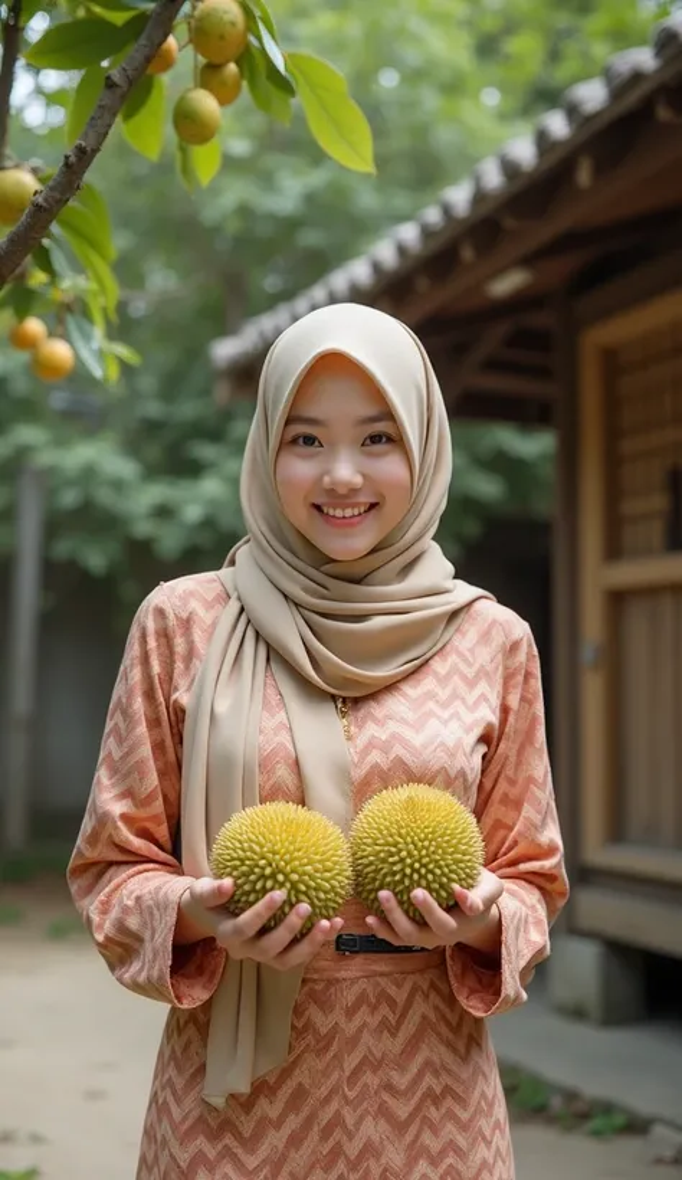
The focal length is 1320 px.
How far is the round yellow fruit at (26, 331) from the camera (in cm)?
237.5
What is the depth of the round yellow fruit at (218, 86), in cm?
180.5
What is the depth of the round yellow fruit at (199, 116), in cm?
178.9
